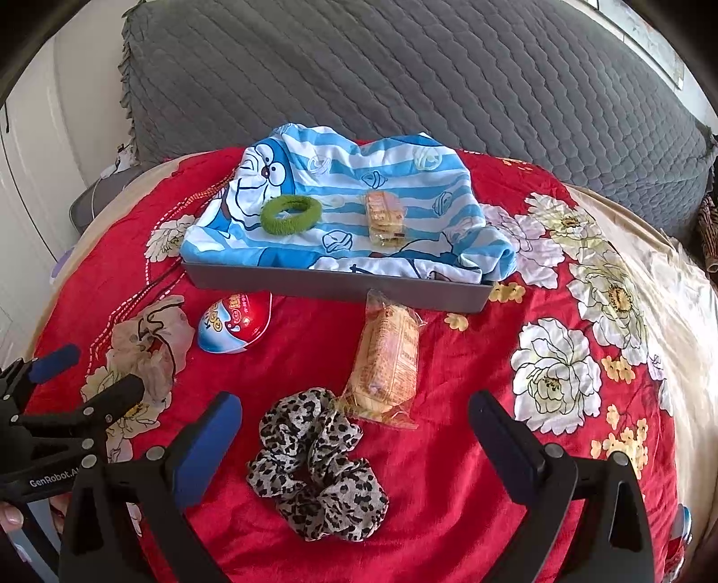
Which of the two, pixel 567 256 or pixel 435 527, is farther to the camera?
pixel 567 256

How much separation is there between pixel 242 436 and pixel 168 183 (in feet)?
1.582

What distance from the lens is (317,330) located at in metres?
0.229

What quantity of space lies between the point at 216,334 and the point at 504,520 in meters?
0.253

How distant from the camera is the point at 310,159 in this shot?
1.095 ft

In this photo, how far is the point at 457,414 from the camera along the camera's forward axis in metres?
0.178

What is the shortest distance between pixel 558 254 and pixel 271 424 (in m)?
0.354

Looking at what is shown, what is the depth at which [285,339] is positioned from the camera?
0.226 meters

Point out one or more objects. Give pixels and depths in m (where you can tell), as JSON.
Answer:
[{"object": "blue striped cartoon cloth", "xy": [359, 215], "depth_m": 0.317}, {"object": "green hair band", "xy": [291, 214]}, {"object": "leopard scrunchie", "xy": [317, 464], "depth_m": 0.151}, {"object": "grey tray", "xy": [332, 287], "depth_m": 0.237}, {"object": "longer cracker packet", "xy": [386, 363], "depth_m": 0.170}, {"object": "grey quilted cushion", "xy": [404, 81], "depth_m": 0.423}]

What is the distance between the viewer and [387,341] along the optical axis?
0.595ft

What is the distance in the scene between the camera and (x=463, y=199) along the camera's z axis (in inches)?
10.33

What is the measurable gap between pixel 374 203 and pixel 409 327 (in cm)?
16.1

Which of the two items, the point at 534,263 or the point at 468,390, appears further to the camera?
the point at 534,263

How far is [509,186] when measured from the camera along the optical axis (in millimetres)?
359

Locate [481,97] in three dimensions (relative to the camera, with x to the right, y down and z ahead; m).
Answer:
(0.274, -0.477, 0.420)

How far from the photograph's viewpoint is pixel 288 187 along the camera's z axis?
36.0 cm

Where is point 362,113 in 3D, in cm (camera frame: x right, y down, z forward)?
(1.3, -43.6, 48.4)
